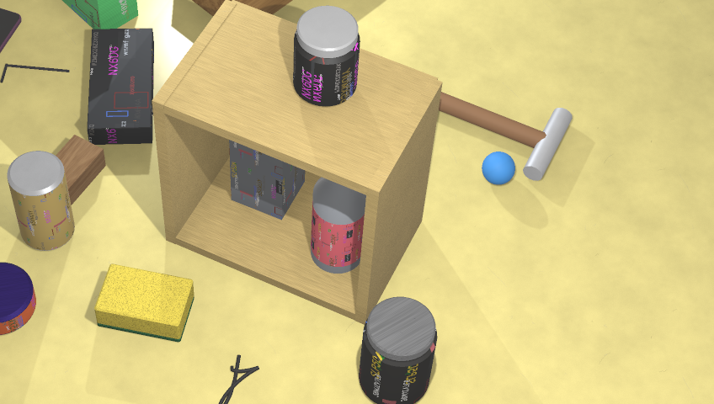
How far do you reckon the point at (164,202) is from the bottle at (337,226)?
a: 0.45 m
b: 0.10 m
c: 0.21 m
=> c
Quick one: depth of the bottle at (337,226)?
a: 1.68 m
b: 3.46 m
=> a
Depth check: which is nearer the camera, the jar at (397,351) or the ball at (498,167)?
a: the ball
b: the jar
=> b
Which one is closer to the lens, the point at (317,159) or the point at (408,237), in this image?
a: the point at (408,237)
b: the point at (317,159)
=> b
